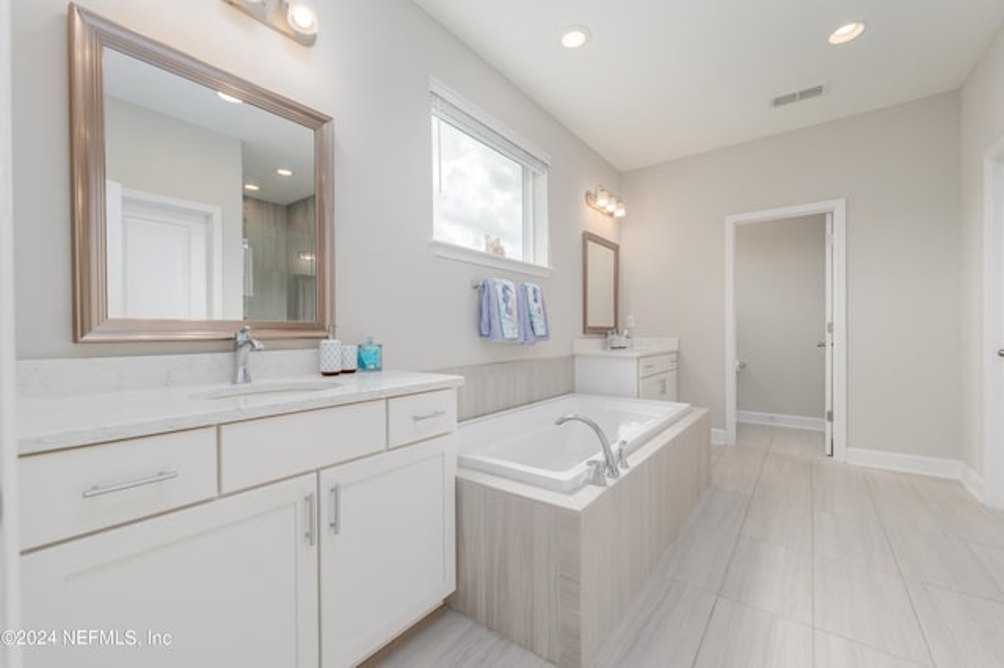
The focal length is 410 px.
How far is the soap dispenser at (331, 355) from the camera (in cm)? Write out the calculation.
Endpoints: (331, 329), (331, 376)
Real size ~ 17.6 cm
Size in the image = 376 - 329 = 47 px
Depth = focal length * real size / size in the image = 410 * 17.6 / 47 = 153.5 cm
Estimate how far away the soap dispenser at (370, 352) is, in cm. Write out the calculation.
Endpoints: (370, 336), (370, 371)
Real size ~ 14.4 cm
Size in the image = 371 - 336 = 35 px
Depth = focal length * real size / size in the image = 410 * 14.4 / 35 = 168.7 cm
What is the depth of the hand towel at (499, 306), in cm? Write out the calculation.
Endpoints: (498, 278), (499, 341)
Real size ~ 35.2 cm
Size in the image = sqrt((499 - 498)**2 + (341 - 278)**2) = 63 px
Depth = focal length * real size / size in the image = 410 * 35.2 / 63 = 229.1 cm
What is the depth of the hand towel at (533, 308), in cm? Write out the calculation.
Endpoints: (530, 282), (539, 340)
Real size ~ 37.4 cm
Size in the image = sqrt((539 - 530)**2 + (340 - 282)**2) = 59 px
Depth = focal length * real size / size in the image = 410 * 37.4 / 59 = 259.9 cm
